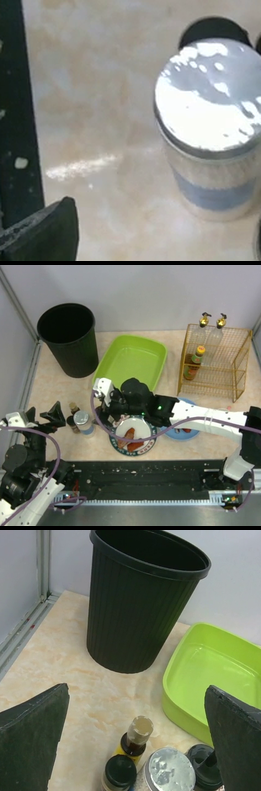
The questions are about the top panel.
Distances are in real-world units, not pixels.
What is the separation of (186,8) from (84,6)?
83 millimetres

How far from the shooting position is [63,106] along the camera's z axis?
1.375 feet

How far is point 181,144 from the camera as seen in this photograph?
9.37 inches

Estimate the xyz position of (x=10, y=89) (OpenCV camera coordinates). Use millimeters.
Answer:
(-92, -32, 449)

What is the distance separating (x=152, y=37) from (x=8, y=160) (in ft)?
0.476

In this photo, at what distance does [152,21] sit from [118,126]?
0.093 meters

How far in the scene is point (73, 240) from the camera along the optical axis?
14.8 centimetres

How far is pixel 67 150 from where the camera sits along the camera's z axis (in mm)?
406

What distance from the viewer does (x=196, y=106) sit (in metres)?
0.238

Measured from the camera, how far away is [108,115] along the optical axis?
1.345 ft

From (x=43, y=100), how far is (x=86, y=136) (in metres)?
0.046

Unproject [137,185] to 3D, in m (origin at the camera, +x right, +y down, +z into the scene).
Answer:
(0.006, 0.039, 0.386)

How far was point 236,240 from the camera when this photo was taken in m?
0.358

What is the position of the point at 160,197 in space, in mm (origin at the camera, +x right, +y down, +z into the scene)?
(22, 48, 380)

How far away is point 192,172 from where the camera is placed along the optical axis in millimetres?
265

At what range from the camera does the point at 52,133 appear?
1.353 ft

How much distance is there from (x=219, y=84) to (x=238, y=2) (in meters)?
0.211
